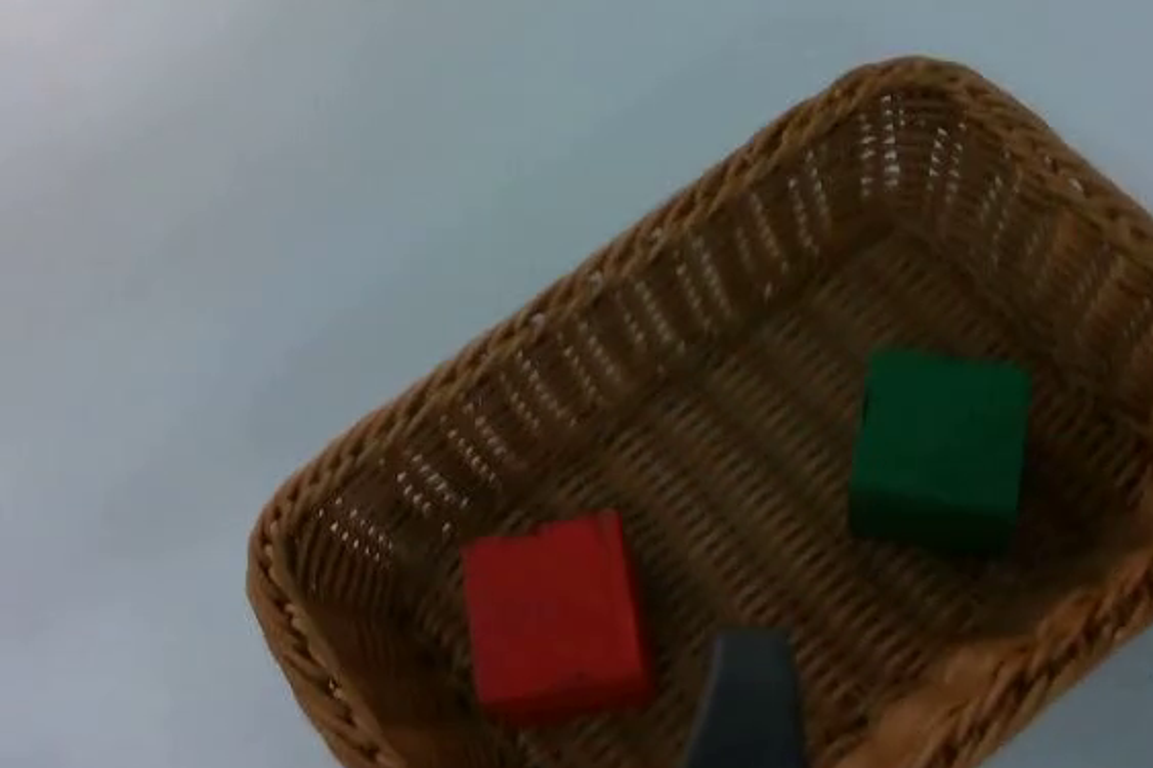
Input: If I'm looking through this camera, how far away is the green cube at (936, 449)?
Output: Around 14.6 inches.
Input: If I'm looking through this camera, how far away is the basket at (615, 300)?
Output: Around 16.3 inches.
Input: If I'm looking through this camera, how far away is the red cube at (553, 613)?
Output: Around 14.4 inches.
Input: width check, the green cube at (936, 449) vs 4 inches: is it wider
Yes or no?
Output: No.
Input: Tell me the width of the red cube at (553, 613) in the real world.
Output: Somewhere near 2.0 inches.
